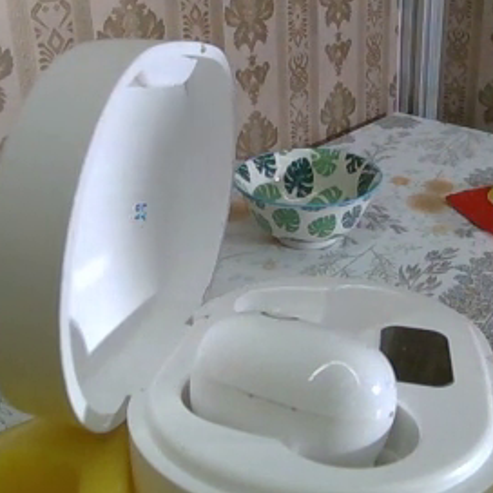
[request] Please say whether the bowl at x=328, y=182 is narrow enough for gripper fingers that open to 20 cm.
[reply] yes
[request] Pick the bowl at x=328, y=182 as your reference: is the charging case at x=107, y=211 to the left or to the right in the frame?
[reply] left
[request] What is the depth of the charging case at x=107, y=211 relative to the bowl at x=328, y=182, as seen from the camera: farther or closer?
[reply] closer
